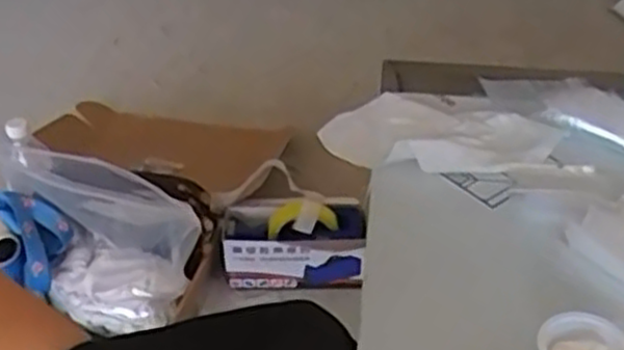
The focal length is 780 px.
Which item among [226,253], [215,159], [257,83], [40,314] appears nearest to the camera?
[40,314]

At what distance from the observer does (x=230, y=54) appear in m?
1.743

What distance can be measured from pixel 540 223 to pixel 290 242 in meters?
0.544

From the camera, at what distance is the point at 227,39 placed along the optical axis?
175.4 cm

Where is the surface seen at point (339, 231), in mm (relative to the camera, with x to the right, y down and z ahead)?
(39, 80, 1105)

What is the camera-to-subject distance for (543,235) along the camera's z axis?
570 millimetres

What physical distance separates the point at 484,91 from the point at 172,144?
33.58 inches

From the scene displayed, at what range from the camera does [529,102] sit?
0.704 metres

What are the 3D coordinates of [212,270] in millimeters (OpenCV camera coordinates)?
(-143, 138, 1119)

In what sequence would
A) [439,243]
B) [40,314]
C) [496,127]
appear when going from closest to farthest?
[40,314]
[439,243]
[496,127]

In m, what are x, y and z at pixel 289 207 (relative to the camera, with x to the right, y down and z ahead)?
(-0.033, 0.048, 1.150)

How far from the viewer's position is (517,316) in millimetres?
513

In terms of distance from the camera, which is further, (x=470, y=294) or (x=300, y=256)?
(x=300, y=256)

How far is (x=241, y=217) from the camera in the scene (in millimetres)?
1139

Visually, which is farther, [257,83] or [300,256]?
[257,83]

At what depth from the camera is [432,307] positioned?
0.527 m

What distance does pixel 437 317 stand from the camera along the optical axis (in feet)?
1.706

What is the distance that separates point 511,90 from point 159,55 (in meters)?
1.134

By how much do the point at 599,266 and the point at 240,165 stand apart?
926 mm

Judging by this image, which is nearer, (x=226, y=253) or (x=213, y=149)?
(x=226, y=253)

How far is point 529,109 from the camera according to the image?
690 millimetres

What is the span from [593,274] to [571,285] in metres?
0.018

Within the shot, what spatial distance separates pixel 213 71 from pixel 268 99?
0.147 meters
